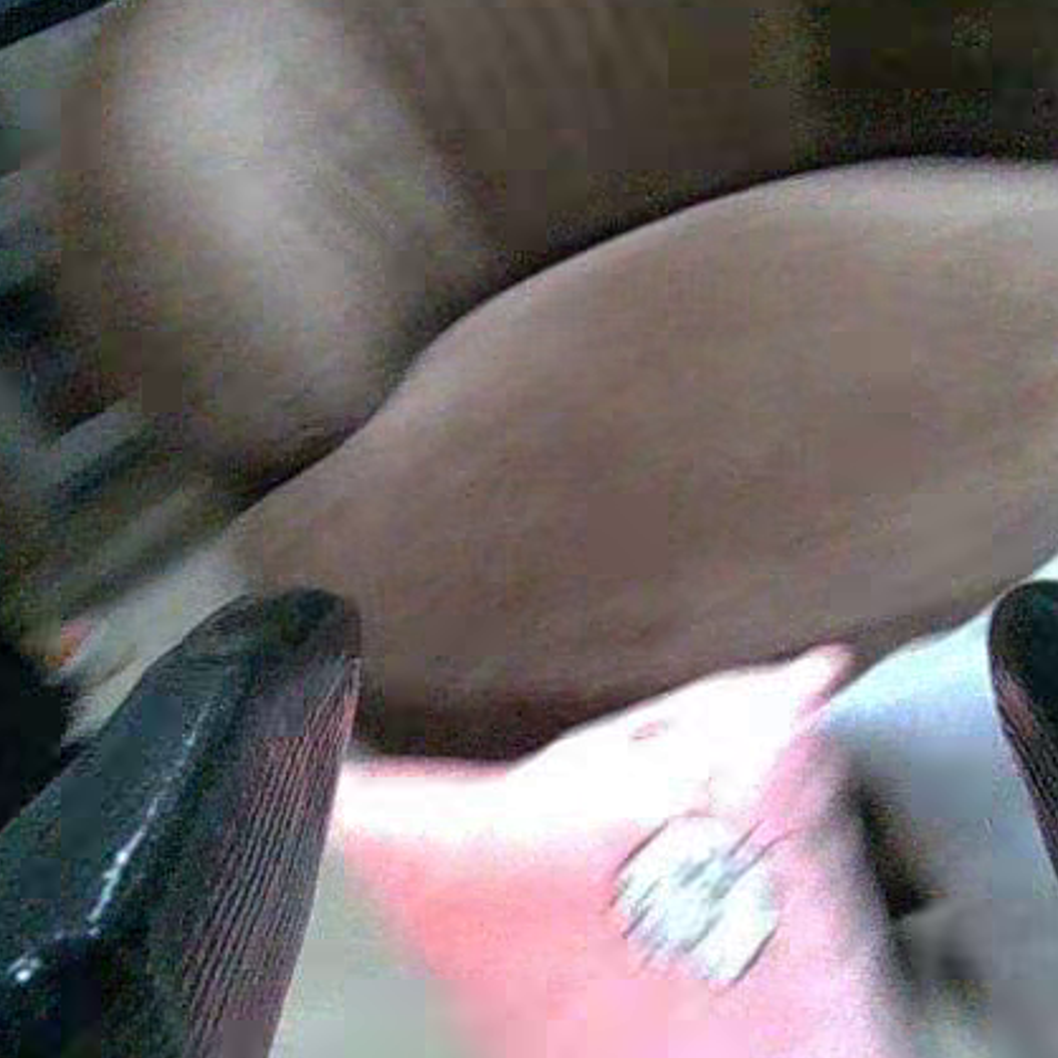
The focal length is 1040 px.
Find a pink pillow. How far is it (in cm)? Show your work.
Pixel: (641, 912)
Endpoints: (443, 983), (872, 896)
Apparent span = sqrt((872 - 443)^2 + (983 - 896)^2) = 438 px
True span ≈ 22.1 cm
Distance from the camera = focal length * true span / apparent span = 1040 * 22.1 / 438 = 52.5 cm
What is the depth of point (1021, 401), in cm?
54.3
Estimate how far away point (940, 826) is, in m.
0.45
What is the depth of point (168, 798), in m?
0.06
